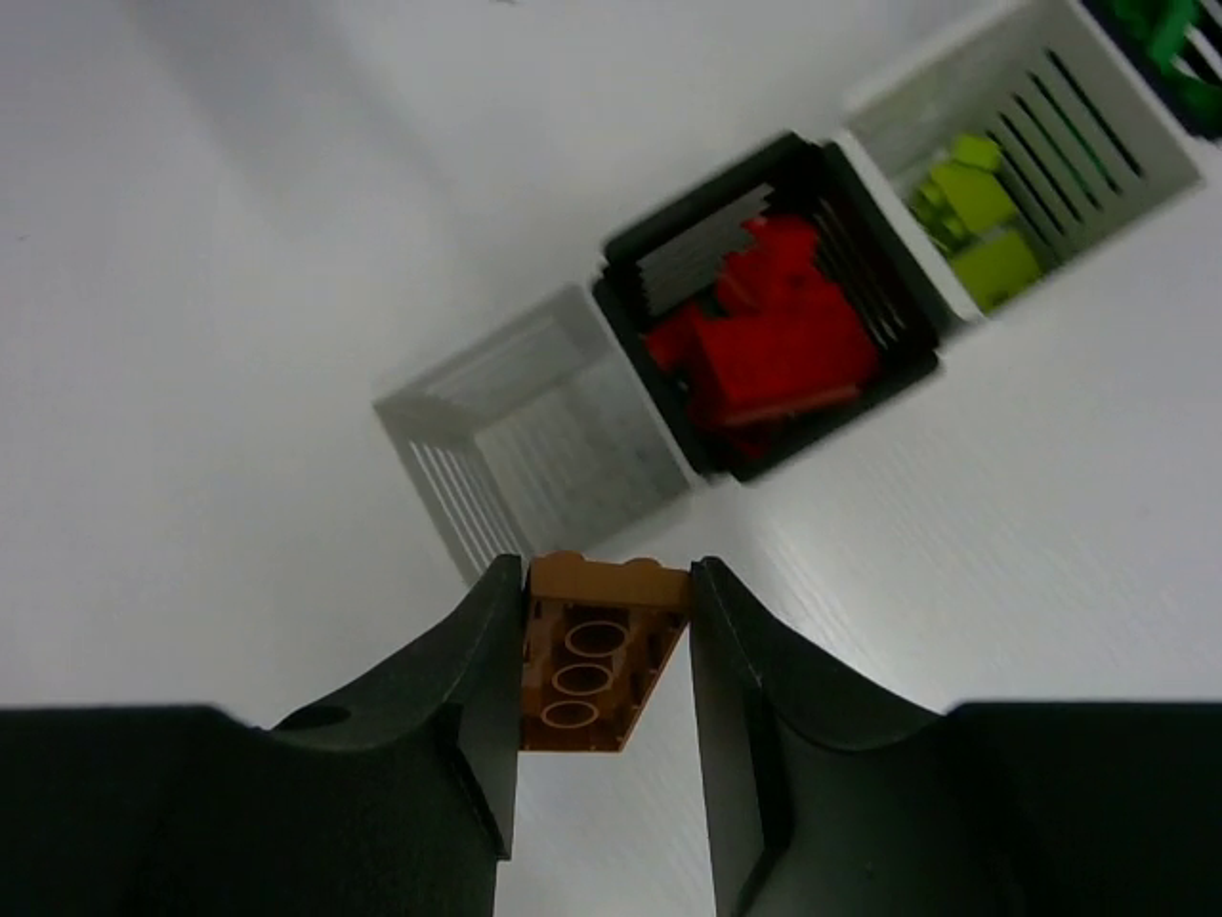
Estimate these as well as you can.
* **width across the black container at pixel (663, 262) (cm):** 8
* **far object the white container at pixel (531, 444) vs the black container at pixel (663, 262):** white container
